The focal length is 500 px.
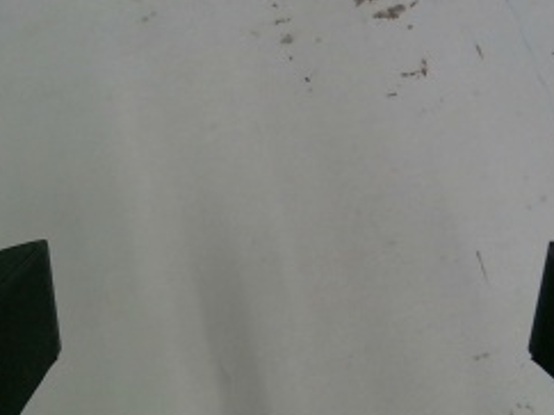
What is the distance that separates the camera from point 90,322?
0.20 meters

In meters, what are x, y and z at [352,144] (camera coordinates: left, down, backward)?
(-0.035, -0.029, -0.235)

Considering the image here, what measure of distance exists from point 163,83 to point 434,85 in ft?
0.43

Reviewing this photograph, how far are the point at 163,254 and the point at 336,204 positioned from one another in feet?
0.27

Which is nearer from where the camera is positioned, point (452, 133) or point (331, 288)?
point (331, 288)

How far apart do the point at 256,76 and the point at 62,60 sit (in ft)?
0.30

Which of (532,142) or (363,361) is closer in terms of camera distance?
(363,361)

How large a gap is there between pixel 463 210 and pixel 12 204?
20.4cm

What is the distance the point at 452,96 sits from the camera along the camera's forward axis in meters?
0.24

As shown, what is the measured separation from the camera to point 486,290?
0.740ft

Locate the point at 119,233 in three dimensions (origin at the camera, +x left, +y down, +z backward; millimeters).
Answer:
(70, 12, -215)

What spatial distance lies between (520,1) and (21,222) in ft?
0.87

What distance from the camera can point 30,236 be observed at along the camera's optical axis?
0.21 meters

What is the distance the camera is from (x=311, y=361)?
211 mm

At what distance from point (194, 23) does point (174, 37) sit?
0.01 meters

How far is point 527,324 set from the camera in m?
0.22

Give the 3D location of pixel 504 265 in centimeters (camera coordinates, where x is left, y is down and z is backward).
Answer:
(-10.3, 2.7, -22.9)

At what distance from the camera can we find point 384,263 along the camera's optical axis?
0.22 m

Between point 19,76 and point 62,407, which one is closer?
point 62,407

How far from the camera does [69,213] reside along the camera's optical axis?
0.705ft

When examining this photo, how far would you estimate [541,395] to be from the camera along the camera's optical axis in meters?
0.22
